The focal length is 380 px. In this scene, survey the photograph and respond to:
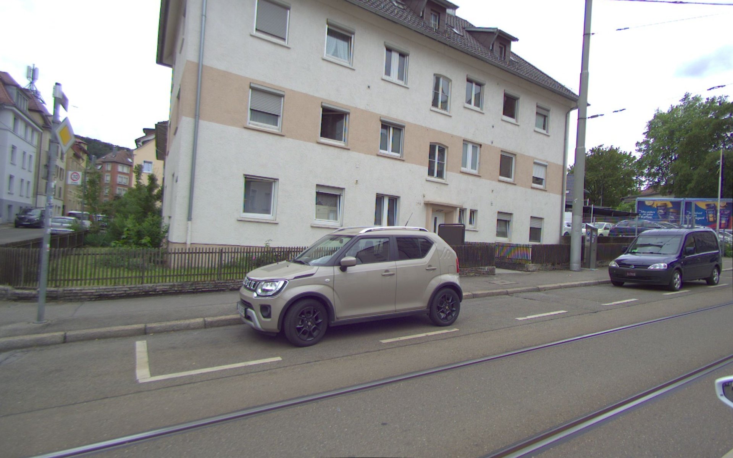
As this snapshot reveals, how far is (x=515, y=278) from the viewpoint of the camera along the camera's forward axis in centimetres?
1129

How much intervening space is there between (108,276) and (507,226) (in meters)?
17.0

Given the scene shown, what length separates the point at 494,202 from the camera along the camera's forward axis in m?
18.4

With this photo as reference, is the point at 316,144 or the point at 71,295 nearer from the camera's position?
the point at 71,295

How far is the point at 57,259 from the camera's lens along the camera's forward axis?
22.2ft

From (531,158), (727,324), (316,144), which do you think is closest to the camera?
(727,324)

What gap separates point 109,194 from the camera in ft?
58.9

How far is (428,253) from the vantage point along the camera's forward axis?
6177mm

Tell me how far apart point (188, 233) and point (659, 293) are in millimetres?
12890

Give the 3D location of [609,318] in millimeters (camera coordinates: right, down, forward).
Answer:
(4183, 1450, 6558)

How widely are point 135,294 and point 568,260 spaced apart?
14069 millimetres

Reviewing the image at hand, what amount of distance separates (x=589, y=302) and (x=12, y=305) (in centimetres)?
1092

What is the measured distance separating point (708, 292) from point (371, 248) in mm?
9136

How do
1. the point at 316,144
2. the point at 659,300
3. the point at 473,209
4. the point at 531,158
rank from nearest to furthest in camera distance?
the point at 659,300
the point at 316,144
the point at 473,209
the point at 531,158

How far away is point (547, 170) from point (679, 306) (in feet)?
46.0

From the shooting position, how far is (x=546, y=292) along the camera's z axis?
923 centimetres

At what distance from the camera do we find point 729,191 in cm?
3681

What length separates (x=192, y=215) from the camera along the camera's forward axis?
11.4 metres

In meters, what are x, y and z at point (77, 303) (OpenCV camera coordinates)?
(-5.08, 1.21, 6.54)

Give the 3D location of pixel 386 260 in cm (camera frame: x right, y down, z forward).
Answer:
(27, 43, 572)

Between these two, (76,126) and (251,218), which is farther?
(251,218)

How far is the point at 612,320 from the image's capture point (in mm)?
6494

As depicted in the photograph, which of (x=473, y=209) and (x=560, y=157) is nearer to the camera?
(x=473, y=209)
